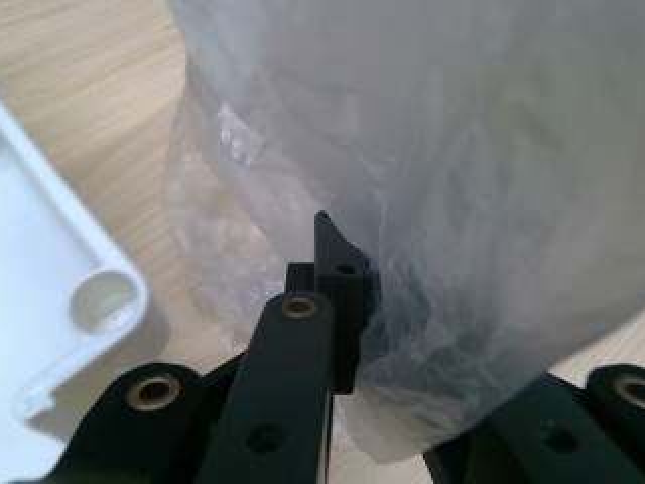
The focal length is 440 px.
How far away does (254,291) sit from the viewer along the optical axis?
7.26 inches

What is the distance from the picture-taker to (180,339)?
0.178 m

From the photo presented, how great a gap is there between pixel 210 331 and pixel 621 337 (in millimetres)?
174

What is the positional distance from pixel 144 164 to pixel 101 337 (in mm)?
142

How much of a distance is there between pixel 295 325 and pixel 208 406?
1.8 cm

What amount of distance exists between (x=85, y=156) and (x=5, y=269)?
6.6 centimetres

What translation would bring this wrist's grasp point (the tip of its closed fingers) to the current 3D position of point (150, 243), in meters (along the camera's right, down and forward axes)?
(-0.088, -0.002, 0.086)

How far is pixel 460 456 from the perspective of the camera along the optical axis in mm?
65

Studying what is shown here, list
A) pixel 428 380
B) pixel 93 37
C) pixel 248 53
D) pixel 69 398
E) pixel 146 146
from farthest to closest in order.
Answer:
pixel 93 37, pixel 146 146, pixel 248 53, pixel 69 398, pixel 428 380

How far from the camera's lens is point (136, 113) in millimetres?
234

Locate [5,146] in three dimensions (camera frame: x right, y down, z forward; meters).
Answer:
(-0.156, -0.047, 0.213)

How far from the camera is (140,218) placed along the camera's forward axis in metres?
0.203

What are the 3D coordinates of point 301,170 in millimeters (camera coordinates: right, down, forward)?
(-6, -19, 117)

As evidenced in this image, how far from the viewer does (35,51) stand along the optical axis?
25.4 cm

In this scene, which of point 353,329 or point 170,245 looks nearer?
point 353,329

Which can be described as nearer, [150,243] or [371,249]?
[371,249]

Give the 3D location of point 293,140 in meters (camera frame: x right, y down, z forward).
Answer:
(-0.008, -0.028, 0.119)

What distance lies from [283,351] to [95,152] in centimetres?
20.0

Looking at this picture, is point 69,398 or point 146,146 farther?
point 146,146

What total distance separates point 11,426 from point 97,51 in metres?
0.205

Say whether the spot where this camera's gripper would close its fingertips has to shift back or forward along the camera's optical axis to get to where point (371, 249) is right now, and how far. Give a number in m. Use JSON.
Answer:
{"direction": "back", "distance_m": 0.019}

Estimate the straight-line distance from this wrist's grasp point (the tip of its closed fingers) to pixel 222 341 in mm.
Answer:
92

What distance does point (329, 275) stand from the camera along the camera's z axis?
84 millimetres

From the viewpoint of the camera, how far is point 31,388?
91 mm

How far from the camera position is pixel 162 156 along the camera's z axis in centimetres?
22.1

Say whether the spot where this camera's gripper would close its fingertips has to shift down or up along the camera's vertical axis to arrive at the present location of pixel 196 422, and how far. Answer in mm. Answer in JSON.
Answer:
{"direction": "down", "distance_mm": 22}

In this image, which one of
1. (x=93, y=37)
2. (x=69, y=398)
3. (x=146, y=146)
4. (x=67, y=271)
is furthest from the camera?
(x=93, y=37)
